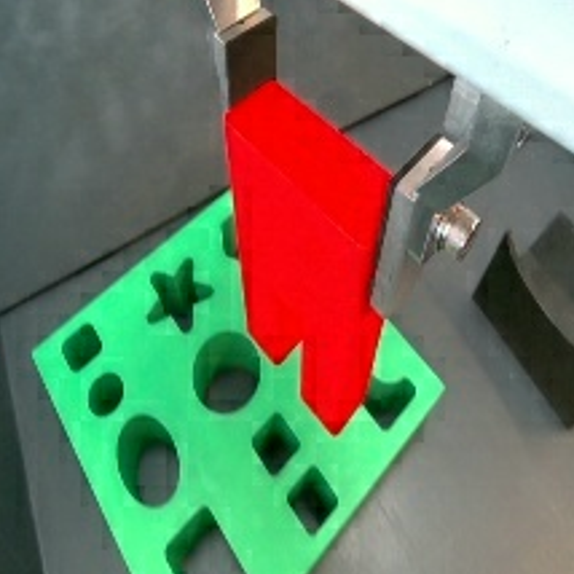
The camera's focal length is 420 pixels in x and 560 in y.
How much distance separates the camera from pixel 28,320? Answer in a sentence. -> The image puts pixel 28,320 at a depth of 39.7 centimetres.
Could you check which is nearer to the camera, pixel 454,301 or pixel 419,384? Answer in a sentence. -> Between pixel 419,384 and pixel 454,301, the nearer to the camera turns out to be pixel 419,384.
At what distance from the camera does pixel 347,76 appear? Answer in a sentence. -> The camera's distance to pixel 347,76 comes out to 49.4 centimetres.
I'm trying to tell which is farther from the camera, pixel 460,352 or pixel 336,532. Answer in a sentence. -> Between pixel 460,352 and pixel 336,532, the one lying at greater depth is pixel 460,352.
Pixel 189,296: more than 100 centimetres from the lens or not? -> Nope.
How much distance lies between pixel 336,532 and pixel 189,296, point to point? Tell me briefly. -> Straight-line distance, pixel 336,532 to pixel 189,296: 20.5 centimetres.
Could you work out the distance between pixel 28,320 and pixel 454,301? Answer in a sentence. -> The distance from pixel 28,320 to pixel 454,301 is 41.1 centimetres.
